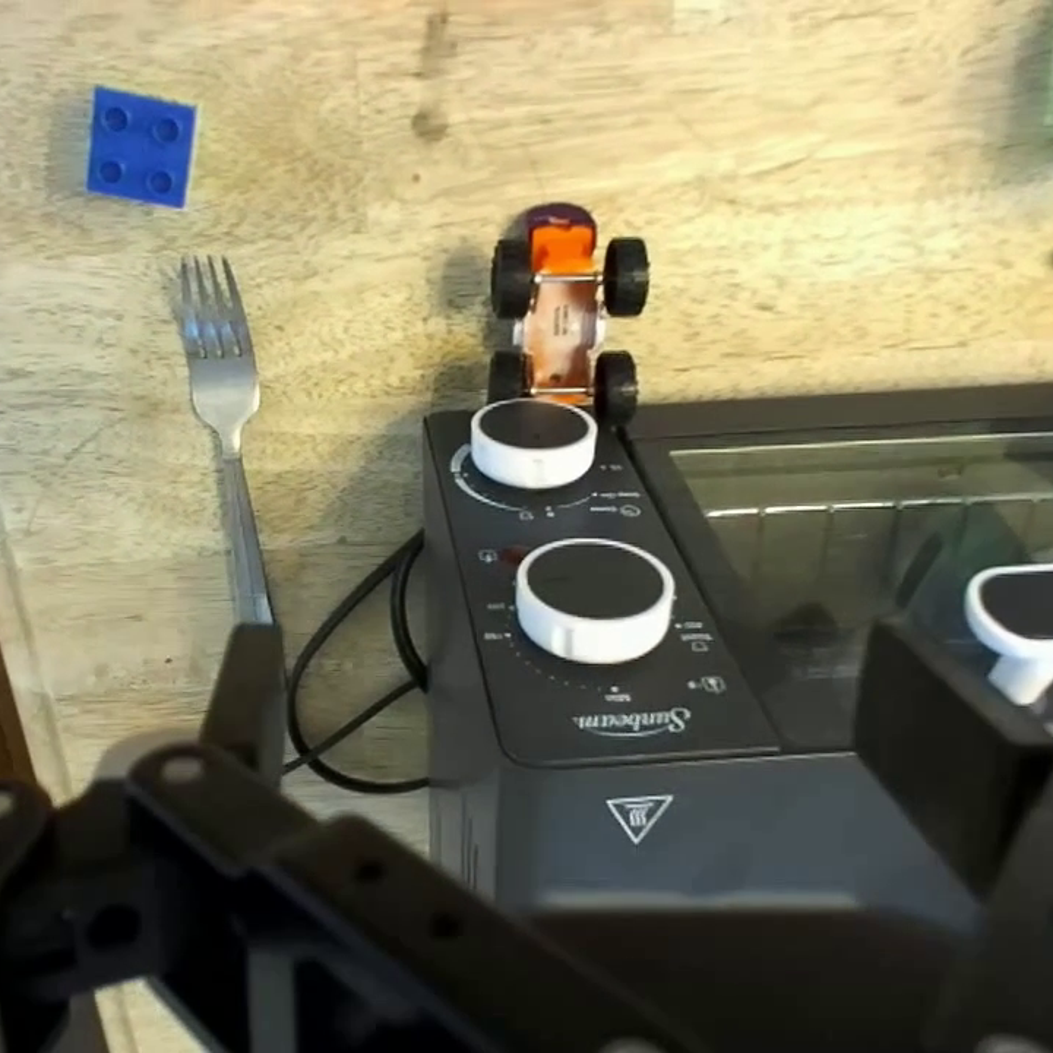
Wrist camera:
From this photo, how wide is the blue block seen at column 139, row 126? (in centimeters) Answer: 3.2 cm
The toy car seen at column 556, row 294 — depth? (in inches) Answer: 15.4 in
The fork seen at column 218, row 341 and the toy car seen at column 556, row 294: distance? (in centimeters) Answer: 12.9 cm
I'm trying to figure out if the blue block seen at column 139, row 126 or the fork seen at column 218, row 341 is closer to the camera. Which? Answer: The blue block
